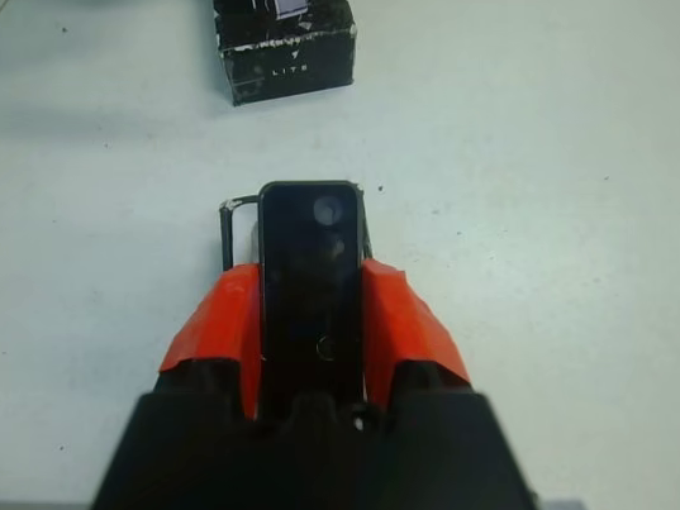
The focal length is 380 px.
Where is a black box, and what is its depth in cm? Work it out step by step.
Position in the image: (285, 31)
Edge pixels: (218, 41), (354, 27)
Size in pixels = sqrt((354 - 218)^2 + (41 - 27)^2) = 137 px
True size ≈ 5.4 cm
Depth = focal length * true size / size in pixels = 380 * 5.4 / 137 = 15.0 cm
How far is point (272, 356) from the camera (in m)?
0.109
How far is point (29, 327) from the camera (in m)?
0.144
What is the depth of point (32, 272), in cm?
15.1
